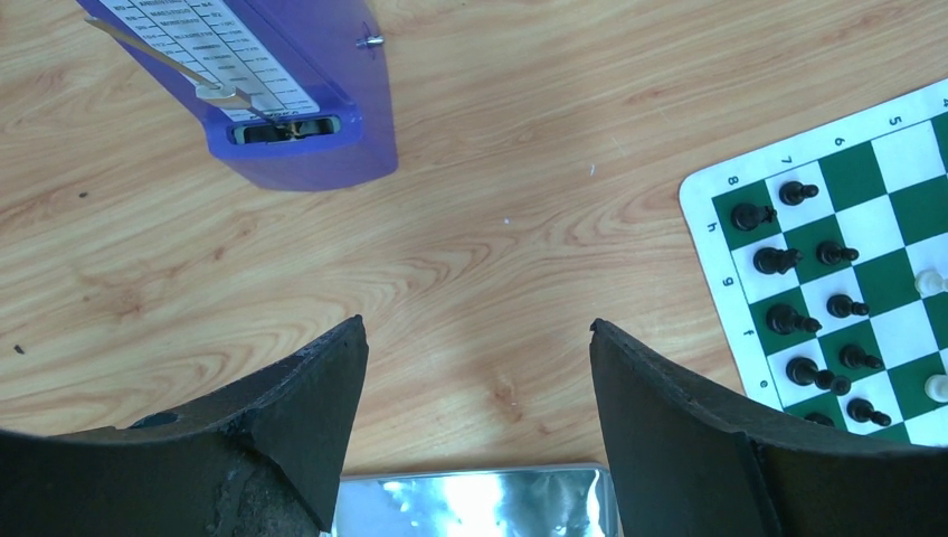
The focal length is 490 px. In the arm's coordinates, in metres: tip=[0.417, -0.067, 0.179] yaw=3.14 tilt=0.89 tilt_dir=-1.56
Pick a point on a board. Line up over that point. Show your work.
Board: at (873, 157)
Where the gripper would land: (482, 299)
Offset right in the image ≈ 0.255 m
Offset up in the image ≈ 0.096 m
Image right, in the arm's axes = (cos(yaw), sin(yaw)) = (cos(3.14), sin(3.14)) = (-1.000, 0.002)
Image up, in the arm's axes = (-sin(yaw), cos(yaw)) = (-0.002, -1.000)
Move = offset right * image right + offset up * image up = 0.255 * (-1.000, 0.002) + 0.096 * (-0.002, -1.000) = (-0.255, -0.095) m
New position = tip + move = (0.417, -0.067) + (-0.255, -0.095) = (0.162, -0.162) m
Length of the move = sqrt((-0.255)^2 + (-0.095)^2) = 0.272 m
Lined up already (within 0.02 m)? 0.272 >= 0.02, so no
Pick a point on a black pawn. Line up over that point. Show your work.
Black pawn: at (860, 408)
Where the gripper would land: (482, 299)
Offset right in the image ≈ 0.249 m
Offset up in the image ≈ -0.069 m
Image right, in the arm's axes = (cos(yaw), sin(yaw)) = (cos(3.14), sin(3.14)) = (-1.000, 0.002)
Image up, in the arm's axes = (-sin(yaw), cos(yaw)) = (-0.002, -1.000)
Move = offset right * image right + offset up * image up = 0.249 * (-1.000, 0.002) + (-0.069) * (-0.002, -1.000) = (-0.249, 0.069) m
New position = tip + move = (0.417, -0.067) + (-0.249, 0.069) = (0.168, 0.002) m
Length of the move = sqrt((-0.249)^2 + 0.069^2) = 0.258 m
Lined up already (within 0.02 m)? 0.258 >= 0.02, so no
